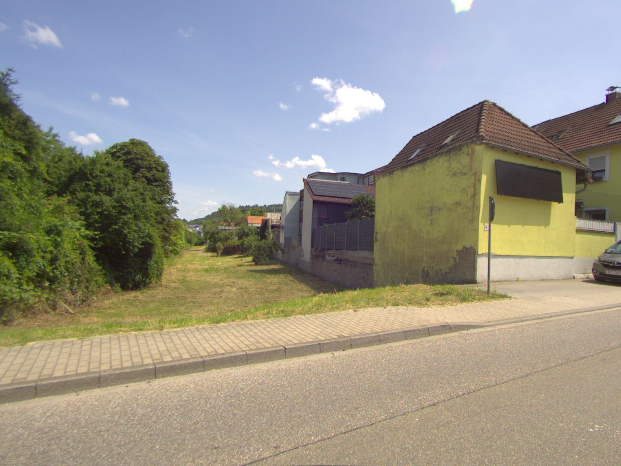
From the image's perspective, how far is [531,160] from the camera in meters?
13.3

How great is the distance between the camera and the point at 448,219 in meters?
13.6

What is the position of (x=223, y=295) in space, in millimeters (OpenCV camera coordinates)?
(-5009, 3462, 22320)

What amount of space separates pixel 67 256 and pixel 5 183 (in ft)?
10.1

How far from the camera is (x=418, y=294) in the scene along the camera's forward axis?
8802 mm

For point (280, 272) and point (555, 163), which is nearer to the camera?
point (555, 163)

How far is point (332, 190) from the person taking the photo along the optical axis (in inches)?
1475

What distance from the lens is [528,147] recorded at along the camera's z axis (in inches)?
528

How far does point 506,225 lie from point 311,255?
2284 centimetres

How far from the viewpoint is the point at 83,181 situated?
2105 cm

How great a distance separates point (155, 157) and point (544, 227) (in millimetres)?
32973

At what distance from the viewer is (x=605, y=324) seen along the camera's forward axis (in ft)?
21.0

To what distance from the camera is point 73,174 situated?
20792 millimetres

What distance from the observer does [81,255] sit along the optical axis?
1542cm

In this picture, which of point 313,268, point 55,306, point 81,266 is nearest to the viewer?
point 55,306

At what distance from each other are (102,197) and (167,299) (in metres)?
6.31

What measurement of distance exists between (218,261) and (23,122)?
41.1 metres

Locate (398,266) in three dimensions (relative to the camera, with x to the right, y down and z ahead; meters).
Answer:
(4.07, 1.46, 17.34)

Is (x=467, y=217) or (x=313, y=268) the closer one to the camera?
(x=467, y=217)

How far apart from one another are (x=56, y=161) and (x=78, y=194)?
10.1ft

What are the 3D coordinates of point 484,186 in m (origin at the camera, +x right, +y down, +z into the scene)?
(5.76, -1.45, 12.37)

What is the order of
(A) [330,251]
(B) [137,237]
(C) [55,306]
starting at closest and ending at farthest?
(C) [55,306] → (B) [137,237] → (A) [330,251]

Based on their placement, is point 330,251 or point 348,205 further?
point 348,205
